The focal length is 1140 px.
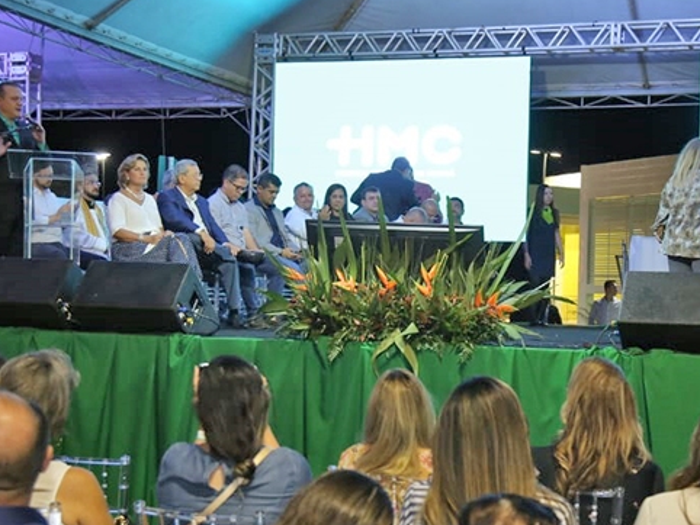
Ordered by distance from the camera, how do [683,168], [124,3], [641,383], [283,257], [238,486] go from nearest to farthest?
1. [238,486]
2. [641,383]
3. [683,168]
4. [283,257]
5. [124,3]

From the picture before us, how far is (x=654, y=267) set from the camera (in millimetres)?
11300

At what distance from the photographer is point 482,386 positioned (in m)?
2.51

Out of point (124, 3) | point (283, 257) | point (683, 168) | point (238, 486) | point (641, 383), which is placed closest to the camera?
point (238, 486)

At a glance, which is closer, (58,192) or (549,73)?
(58,192)

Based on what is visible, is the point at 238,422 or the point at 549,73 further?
the point at 549,73

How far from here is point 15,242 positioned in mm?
6695

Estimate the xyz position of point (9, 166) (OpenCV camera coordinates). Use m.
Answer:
(-1.89, -0.53, 6.39)

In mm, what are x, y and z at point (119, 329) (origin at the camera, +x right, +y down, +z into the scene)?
(-1105, 325, 5506)

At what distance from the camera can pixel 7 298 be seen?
5.65 metres

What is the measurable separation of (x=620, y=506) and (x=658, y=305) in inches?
78.2

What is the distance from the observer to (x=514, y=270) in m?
9.32

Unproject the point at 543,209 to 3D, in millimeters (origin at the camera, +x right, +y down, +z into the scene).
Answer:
(1745, -477, 10161)

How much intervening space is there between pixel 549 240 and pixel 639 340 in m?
5.37

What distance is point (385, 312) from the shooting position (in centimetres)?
492

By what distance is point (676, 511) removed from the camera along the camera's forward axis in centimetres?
239

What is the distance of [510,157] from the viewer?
10640 mm

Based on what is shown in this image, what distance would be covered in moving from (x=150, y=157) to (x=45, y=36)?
5236 millimetres

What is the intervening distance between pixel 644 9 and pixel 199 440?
8884mm

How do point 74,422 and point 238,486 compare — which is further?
point 74,422

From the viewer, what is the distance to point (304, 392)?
509cm

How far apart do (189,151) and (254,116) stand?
5.54 m

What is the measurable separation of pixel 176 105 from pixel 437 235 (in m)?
8.60
